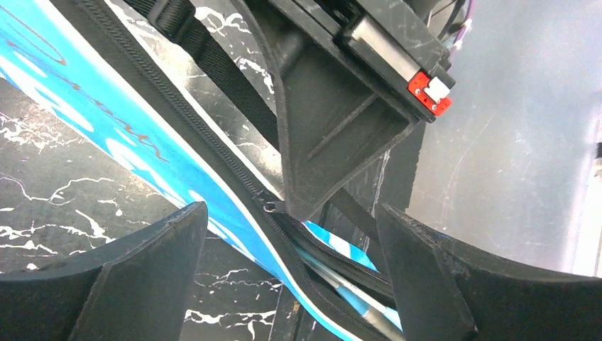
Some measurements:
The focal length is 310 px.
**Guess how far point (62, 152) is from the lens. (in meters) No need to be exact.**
0.30 m

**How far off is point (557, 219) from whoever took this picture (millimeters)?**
534 mm

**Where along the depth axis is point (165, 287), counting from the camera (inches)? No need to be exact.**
4 in

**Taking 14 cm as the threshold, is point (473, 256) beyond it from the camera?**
nope

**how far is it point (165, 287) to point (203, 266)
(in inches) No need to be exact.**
10 in

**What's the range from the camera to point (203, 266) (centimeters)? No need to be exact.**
35 cm

